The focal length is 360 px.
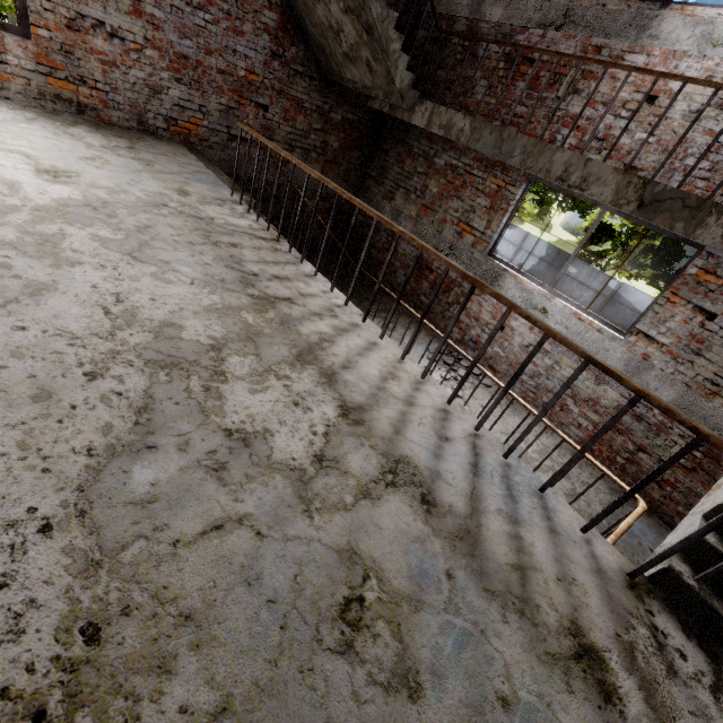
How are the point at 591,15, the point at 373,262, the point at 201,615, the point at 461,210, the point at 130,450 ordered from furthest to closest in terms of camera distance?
the point at 373,262, the point at 461,210, the point at 591,15, the point at 130,450, the point at 201,615

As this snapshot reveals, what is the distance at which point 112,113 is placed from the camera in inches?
205

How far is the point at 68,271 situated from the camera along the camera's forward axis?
2.26 metres

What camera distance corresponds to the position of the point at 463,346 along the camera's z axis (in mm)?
7086

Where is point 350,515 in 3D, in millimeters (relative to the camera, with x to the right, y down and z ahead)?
(-47, 677, 1588)

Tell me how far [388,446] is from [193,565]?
1.08m

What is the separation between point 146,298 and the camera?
7.59 feet

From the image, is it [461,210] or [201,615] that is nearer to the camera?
[201,615]

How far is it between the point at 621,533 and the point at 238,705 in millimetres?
4225

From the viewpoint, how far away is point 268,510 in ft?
4.86

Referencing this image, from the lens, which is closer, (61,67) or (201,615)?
(201,615)

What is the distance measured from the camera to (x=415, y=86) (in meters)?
7.07

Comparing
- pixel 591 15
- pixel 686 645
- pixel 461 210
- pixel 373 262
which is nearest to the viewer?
pixel 686 645

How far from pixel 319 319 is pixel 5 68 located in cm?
535

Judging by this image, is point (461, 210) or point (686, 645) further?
point (461, 210)

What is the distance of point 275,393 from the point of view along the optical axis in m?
2.03

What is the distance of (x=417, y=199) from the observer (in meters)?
7.41

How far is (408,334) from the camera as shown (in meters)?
7.04

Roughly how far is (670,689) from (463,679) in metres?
0.95

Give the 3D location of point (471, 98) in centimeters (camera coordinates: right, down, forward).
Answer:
(191, -456, 628)

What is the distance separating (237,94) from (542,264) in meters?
19.7

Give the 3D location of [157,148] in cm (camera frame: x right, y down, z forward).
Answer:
(-290, -303, 514)

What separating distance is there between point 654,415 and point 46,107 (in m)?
9.20
